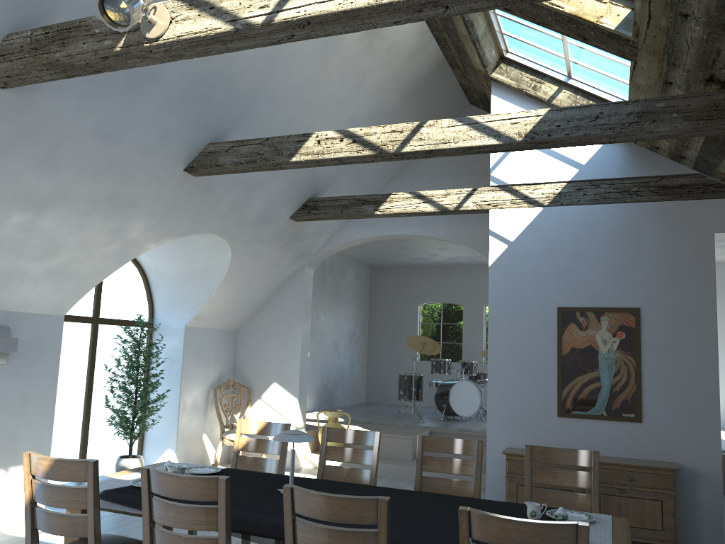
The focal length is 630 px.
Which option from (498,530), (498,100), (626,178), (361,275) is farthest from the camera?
(361,275)

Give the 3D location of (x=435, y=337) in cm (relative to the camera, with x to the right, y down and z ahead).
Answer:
(153, 138, 1321)

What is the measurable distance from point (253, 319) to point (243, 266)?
1.45 m

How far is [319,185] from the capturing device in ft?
23.8

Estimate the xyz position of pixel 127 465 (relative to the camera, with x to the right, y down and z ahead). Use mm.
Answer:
(-2581, 2129, 6904)

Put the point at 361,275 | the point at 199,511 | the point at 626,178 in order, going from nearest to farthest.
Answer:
1. the point at 199,511
2. the point at 626,178
3. the point at 361,275

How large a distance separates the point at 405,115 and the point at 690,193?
3110mm

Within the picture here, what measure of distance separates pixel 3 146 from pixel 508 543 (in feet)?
13.0

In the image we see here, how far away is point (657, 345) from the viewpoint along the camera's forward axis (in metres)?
5.75

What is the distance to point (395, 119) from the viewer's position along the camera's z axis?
717cm

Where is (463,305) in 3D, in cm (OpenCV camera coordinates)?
(208, 69, 1297)

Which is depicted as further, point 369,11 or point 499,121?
point 499,121

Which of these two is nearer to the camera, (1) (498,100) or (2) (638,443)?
(2) (638,443)

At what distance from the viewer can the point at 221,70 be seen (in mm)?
4926

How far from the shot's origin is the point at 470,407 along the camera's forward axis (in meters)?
10.4

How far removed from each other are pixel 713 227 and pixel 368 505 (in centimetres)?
471

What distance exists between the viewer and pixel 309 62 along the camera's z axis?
5508 mm

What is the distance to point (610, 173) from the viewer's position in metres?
6.10

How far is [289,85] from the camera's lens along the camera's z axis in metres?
5.56

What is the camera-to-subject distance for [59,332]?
19.7 ft

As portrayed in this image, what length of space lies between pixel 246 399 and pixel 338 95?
4.53m

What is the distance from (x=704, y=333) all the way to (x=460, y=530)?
168 inches

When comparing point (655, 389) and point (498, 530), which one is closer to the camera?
point (498, 530)
